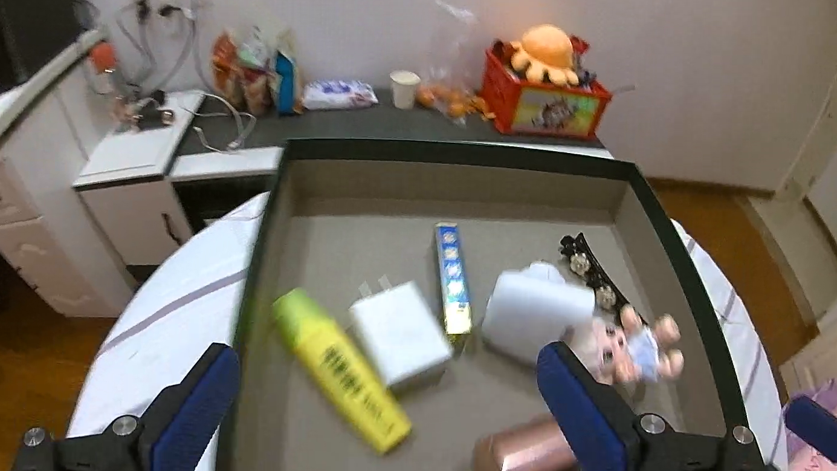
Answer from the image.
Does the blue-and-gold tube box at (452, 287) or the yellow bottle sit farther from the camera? the blue-and-gold tube box
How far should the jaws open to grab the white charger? about 41 millimetres
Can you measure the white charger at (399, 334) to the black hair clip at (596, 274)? about 153 millimetres
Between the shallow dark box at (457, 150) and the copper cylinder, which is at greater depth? the shallow dark box
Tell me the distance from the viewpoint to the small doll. about 170 millimetres
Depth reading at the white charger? about 194 millimetres
